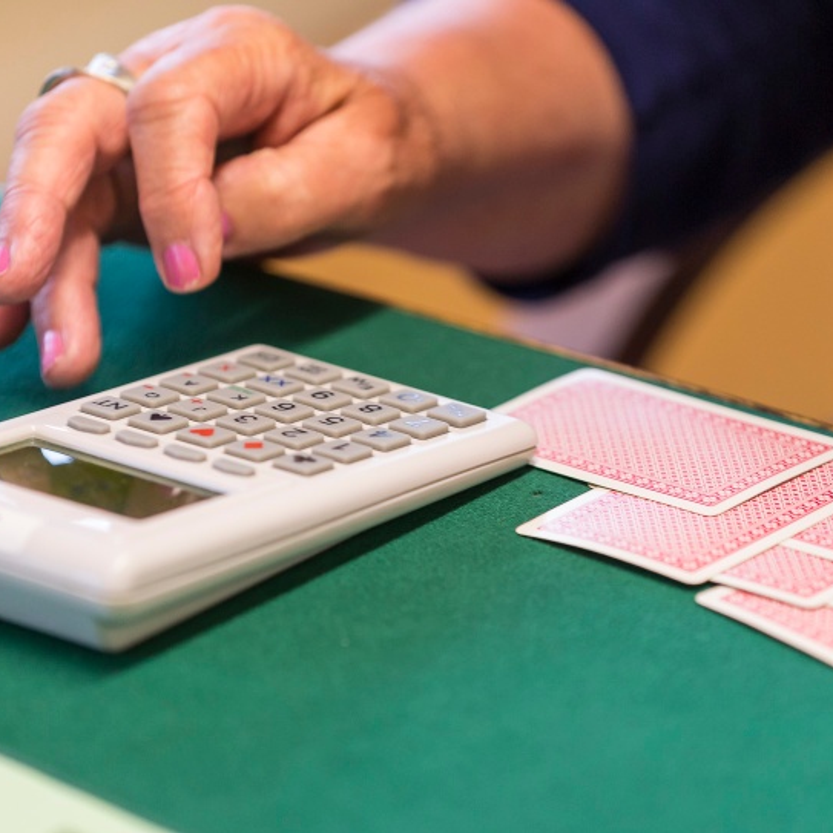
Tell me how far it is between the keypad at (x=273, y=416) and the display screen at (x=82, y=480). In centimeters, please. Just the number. 5.5
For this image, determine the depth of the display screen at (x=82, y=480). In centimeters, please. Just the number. 52.3
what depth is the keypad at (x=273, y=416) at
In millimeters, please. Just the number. 556
